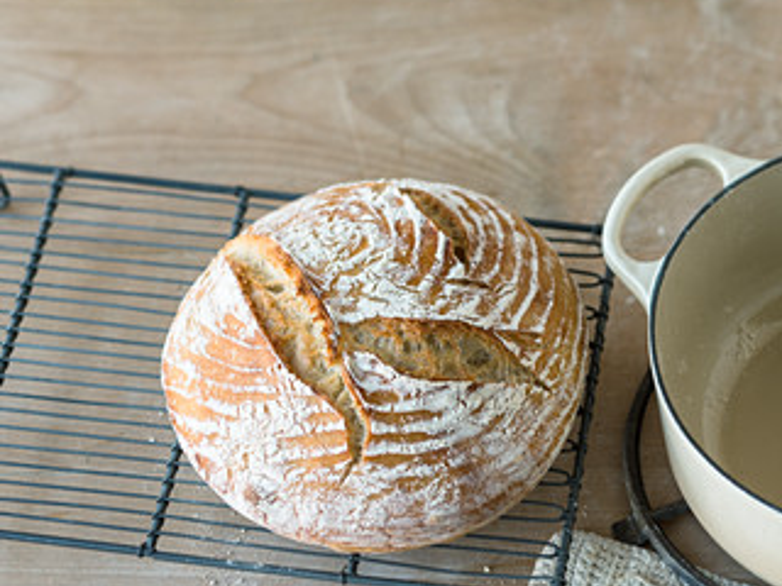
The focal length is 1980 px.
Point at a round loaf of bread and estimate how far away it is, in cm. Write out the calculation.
Pixel: (377, 367)
Edges: (172, 411), (582, 318)
Apparent span = sqrt((582 - 172)^2 + (411 - 318)^2) = 420 px
Real span: about 20.9 cm
Depth = focal length * real span / apparent span = 1980 * 20.9 / 420 = 98.5 cm
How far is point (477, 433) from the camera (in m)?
0.980
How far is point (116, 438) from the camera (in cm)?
110.1
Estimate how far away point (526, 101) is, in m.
1.235
